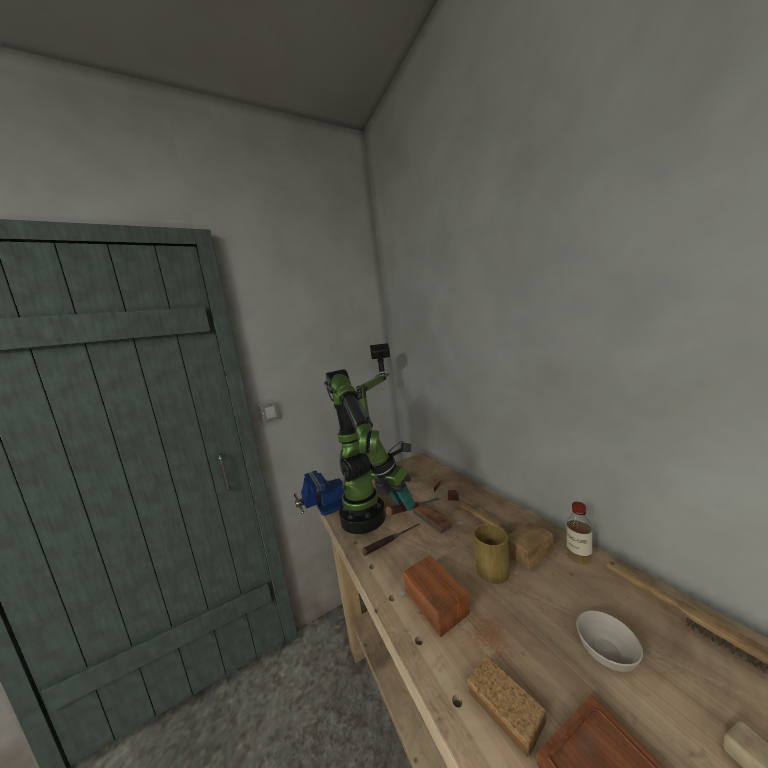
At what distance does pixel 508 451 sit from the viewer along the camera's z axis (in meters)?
1.010

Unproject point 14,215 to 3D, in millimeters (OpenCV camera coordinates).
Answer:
(-1245, -568, 935)

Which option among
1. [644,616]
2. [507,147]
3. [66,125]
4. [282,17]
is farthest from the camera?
[66,125]

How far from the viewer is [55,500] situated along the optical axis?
1.018m

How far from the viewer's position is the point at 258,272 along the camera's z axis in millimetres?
1289

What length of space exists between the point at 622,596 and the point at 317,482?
94.1 centimetres

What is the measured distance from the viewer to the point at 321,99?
1.231m

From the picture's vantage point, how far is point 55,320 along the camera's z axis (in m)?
0.961

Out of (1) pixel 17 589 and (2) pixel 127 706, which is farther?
(2) pixel 127 706

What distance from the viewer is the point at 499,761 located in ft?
1.398

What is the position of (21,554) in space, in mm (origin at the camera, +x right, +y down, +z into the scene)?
(-1294, 609, 990)

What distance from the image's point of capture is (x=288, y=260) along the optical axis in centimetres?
134.4

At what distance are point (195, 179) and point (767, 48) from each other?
1584 mm

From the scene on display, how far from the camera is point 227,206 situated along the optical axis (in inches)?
47.63

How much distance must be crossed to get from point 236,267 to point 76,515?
115.3cm

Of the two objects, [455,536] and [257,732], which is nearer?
[455,536]

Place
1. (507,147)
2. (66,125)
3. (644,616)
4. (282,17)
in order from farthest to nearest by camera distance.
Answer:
1. (66,125)
2. (282,17)
3. (507,147)
4. (644,616)

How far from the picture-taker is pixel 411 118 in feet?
3.690

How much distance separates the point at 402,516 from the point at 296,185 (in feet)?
5.089

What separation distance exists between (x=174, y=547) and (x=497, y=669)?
1327mm

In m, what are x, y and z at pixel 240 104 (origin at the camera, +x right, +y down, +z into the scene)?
(-0.619, -1.206, 1.197)

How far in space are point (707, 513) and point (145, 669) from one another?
2052 millimetres

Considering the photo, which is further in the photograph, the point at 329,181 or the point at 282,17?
the point at 329,181
